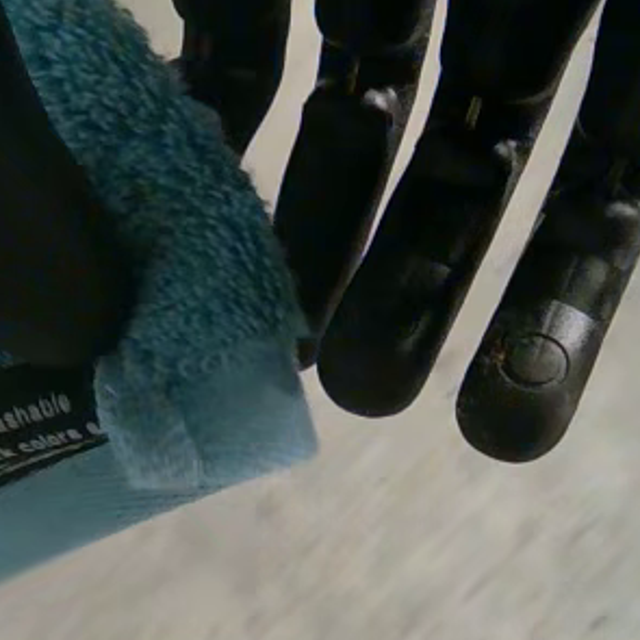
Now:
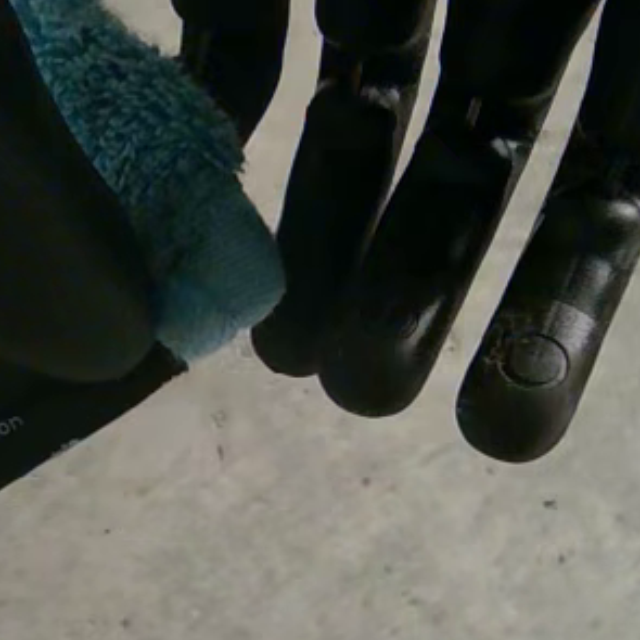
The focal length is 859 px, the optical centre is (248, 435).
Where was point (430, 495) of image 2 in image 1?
[477, 631]
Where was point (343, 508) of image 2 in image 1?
out of view
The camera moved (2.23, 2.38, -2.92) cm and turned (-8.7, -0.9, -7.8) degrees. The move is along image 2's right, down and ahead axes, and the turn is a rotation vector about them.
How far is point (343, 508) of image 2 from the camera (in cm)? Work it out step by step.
In image 1: out of view, so can't triangulate
Depth by eye ≈ 67.0 cm
